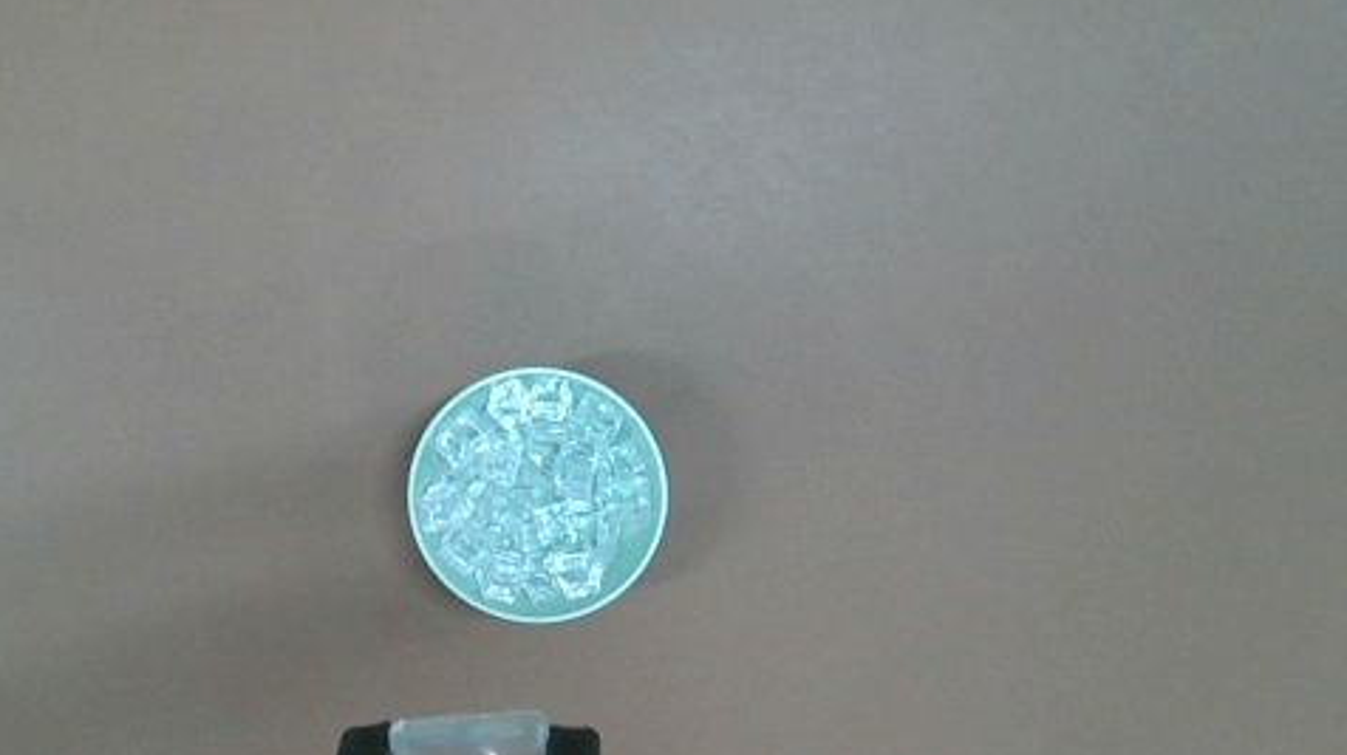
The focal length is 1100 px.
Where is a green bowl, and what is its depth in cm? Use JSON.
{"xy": [626, 456], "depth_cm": 57.7}
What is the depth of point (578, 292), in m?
0.607
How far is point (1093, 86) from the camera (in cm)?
59.1
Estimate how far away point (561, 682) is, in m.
0.629
